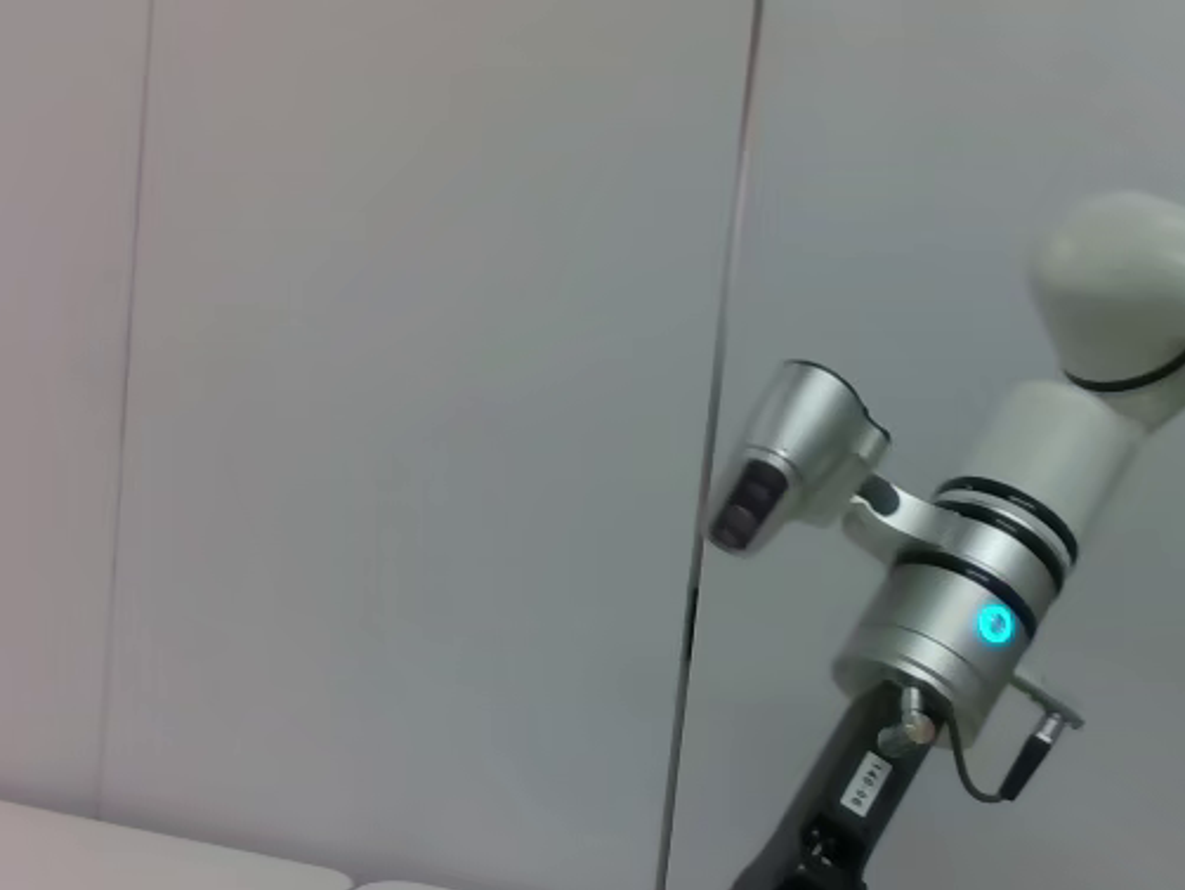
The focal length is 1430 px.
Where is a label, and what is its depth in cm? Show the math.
Pixel: (872, 773)
Endpoints: (852, 811), (879, 756)
Size in pixels = √((879 − 852)² + (811 − 756)²) = 61 px
Actual size ≈ 2.3 cm
Depth = focal length × actual size ÷ size in pixels = 1430 × 2.3 ÷ 61 = 53.9 cm
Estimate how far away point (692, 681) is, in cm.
84.8
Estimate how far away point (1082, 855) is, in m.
0.802
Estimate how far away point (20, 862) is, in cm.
85.6
